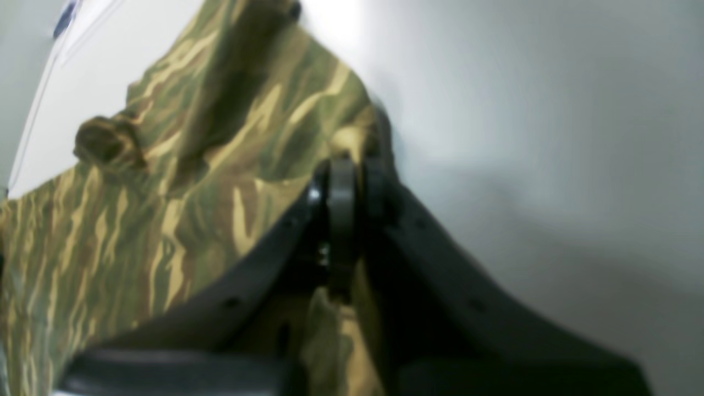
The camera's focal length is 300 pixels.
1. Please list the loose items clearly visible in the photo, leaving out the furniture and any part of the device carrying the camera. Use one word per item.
Fabric
2. Depth reading at the spot at (370, 142)? (in cm)
I'd estimate 11.7 cm.
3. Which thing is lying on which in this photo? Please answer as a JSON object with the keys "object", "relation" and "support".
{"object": "camouflage-patterned cloth", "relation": "on", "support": "pale flat surface"}
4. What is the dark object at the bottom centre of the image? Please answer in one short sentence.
It is the black gripper.
